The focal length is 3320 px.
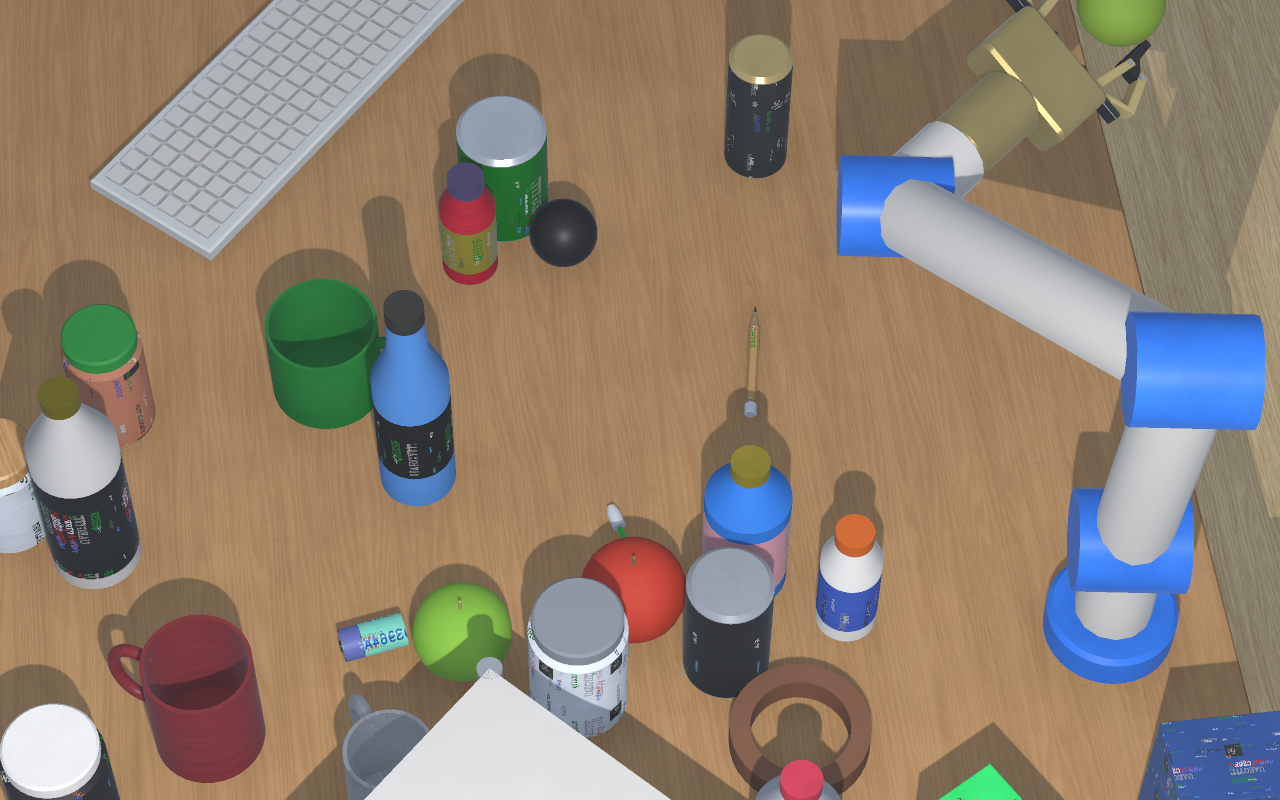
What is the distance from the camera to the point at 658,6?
9.573ft

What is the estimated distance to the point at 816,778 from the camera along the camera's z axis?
2.30 meters

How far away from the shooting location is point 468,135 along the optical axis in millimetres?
2696

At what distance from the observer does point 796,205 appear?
9.177ft

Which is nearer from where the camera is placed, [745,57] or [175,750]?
[175,750]

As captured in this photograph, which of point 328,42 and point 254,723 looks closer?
point 254,723

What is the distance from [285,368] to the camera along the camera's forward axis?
2612mm

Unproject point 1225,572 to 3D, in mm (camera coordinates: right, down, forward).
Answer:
(584, 172, 3309)

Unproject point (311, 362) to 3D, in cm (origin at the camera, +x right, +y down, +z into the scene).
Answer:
(-26.7, -3.0, 269.9)

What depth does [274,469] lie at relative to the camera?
8.680 feet

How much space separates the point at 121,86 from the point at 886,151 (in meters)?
0.66

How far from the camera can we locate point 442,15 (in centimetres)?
289.6

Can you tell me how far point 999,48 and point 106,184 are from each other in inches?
30.27

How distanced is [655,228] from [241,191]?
13.70 inches

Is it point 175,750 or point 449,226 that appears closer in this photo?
point 175,750

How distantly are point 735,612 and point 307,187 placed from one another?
0.61m

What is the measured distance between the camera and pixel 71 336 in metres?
2.57
